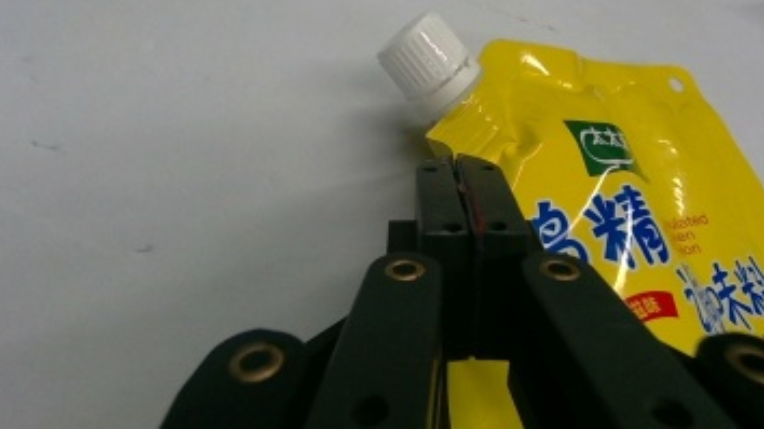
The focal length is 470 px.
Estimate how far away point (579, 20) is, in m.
0.21
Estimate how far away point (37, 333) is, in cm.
8.6
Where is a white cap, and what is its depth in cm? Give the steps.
Position in the image: (428, 63)
Edges: (401, 29), (458, 100)
Size in pixels = √((458 − 401)² + (100 − 29)²) = 91 px
Actual size ≈ 2.0 cm
Depth = focal length × actual size / size in pixels = 470 × 2.0 / 91 = 10.3 cm
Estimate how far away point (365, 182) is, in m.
0.13
